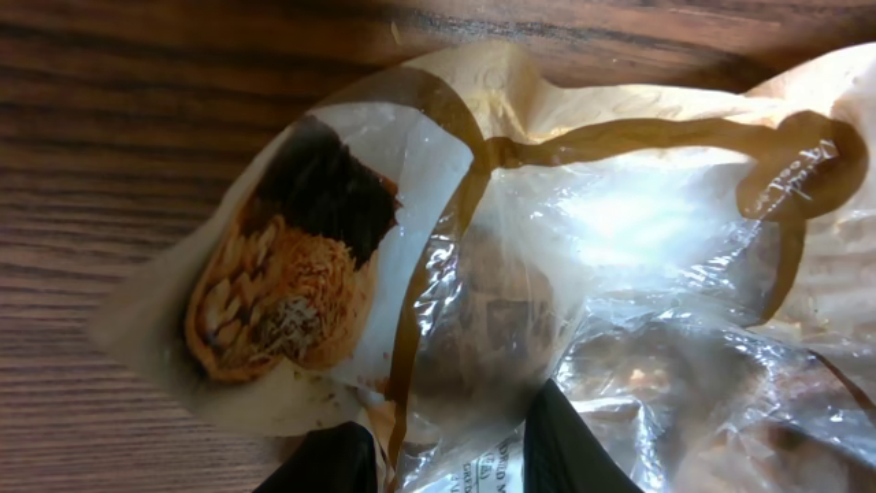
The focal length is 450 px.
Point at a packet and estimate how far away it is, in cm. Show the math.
Position in the image: (485, 214)
Edge pixels: (432, 54), (550, 374)
Size in the image = sqrt((550 - 432)^2 + (374 - 54)^2) = 341 px
Real size ≈ 6.1 cm
Distance from the camera = focal length * real size / size in the image = 450 * 6.1 / 341 = 8.0 cm
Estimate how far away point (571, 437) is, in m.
0.06
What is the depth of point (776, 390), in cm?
10.8
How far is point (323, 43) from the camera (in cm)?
7.6
